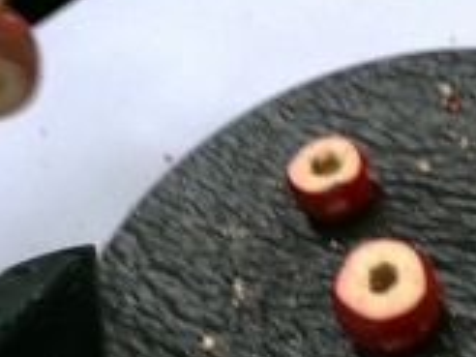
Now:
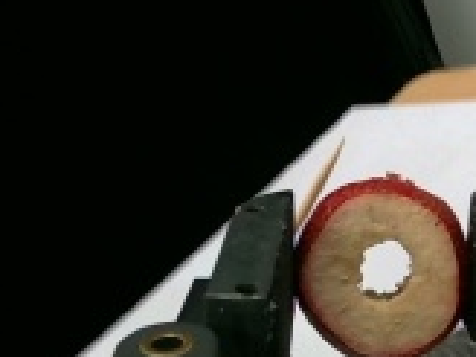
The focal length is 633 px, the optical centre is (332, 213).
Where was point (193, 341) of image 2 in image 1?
on the gripper
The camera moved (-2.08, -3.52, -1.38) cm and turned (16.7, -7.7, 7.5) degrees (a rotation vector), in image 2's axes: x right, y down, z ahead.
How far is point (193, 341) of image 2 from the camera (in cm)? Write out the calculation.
In image 1: it moves with the camera, so can't triangulate
Depth ≈ 7.3 cm
